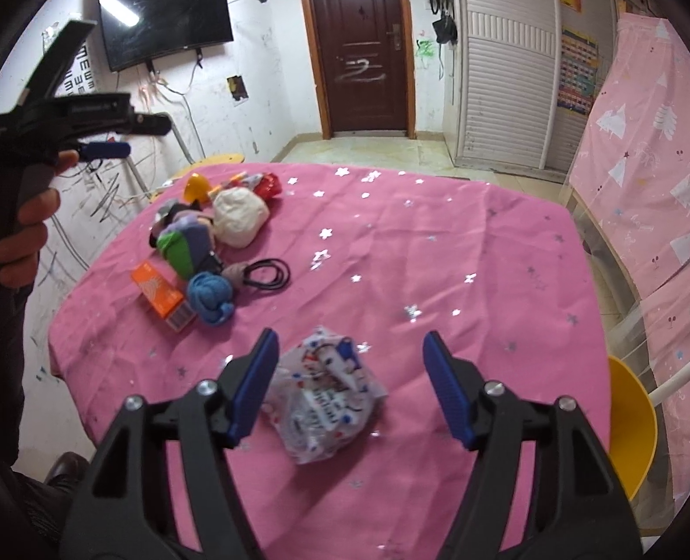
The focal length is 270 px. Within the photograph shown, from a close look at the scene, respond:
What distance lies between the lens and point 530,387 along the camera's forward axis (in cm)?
12.3

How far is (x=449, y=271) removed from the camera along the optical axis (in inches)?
7.47

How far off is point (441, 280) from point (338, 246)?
87 millimetres

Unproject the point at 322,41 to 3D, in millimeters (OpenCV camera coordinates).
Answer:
(-213, -2074, 1662)

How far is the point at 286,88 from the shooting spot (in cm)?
201.1

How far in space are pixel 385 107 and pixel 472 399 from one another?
8.536 feet

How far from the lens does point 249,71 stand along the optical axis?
143.0 centimetres

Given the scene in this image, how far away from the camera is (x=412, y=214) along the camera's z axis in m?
0.238

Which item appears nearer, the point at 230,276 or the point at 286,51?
the point at 230,276

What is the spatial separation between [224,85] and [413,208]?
1.727m

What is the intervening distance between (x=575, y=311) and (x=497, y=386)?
145 millimetres

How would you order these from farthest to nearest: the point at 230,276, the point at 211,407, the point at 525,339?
1. the point at 230,276
2. the point at 525,339
3. the point at 211,407

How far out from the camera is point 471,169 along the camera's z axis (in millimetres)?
1746

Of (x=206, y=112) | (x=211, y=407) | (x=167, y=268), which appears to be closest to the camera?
(x=211, y=407)

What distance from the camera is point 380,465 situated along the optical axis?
0.111 m

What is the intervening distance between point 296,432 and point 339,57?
8.591ft

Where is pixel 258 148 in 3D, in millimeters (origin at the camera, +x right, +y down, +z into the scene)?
(-665, -987, 1800)

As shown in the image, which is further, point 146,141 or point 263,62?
point 263,62

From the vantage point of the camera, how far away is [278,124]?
2027 millimetres

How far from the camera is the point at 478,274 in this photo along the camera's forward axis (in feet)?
0.604

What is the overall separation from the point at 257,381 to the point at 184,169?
1.247 metres

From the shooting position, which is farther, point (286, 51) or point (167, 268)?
point (286, 51)

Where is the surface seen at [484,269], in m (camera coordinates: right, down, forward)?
(0.107, -0.008, 0.186)
